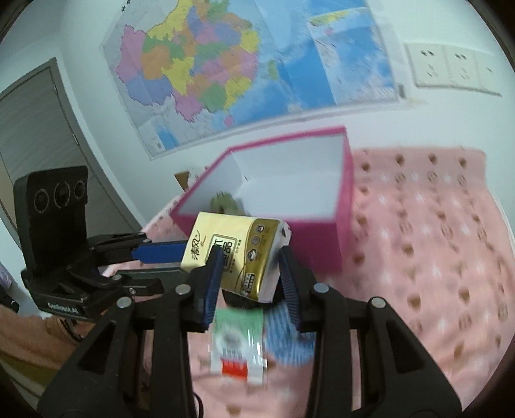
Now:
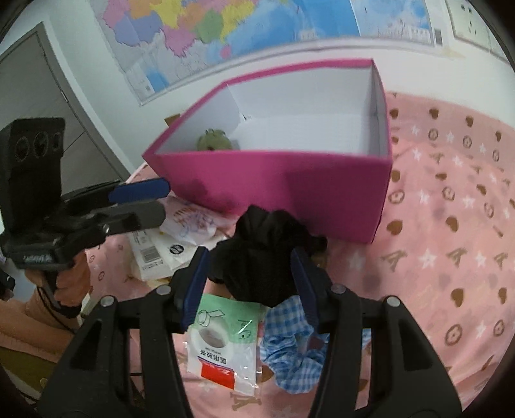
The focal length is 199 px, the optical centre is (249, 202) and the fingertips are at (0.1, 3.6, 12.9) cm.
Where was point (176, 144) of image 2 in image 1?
[194, 205]
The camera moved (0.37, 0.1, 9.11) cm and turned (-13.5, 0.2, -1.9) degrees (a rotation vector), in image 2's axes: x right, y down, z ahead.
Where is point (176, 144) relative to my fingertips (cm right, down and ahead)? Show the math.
In image 1: (194, 205)
Lens distortion: too large to triangulate
Depth by eye ≈ 29.6 cm
Right of the camera ≈ -11.8 cm
Down from the camera ≈ -9.3 cm
Offset = (right, down, depth) − fingertips = (-11.8, -9.3, 29.6) − (0.1, 3.6, 12.9) = (-11.9, -12.9, 16.7) cm
Between the fingers? no
